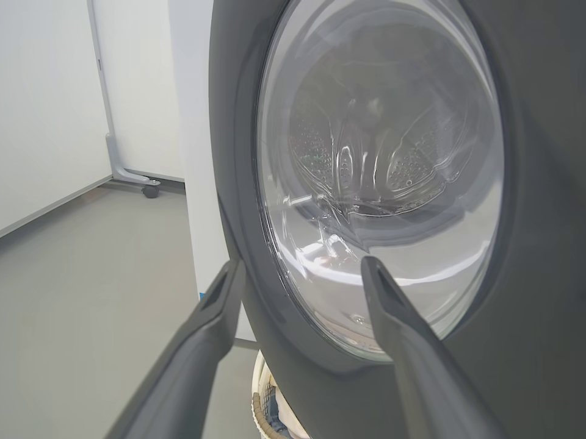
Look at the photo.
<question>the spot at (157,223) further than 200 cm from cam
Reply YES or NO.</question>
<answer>NO</answer>
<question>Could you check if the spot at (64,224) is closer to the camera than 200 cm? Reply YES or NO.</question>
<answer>YES</answer>
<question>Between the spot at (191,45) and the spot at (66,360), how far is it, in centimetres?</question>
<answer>61.8</answer>
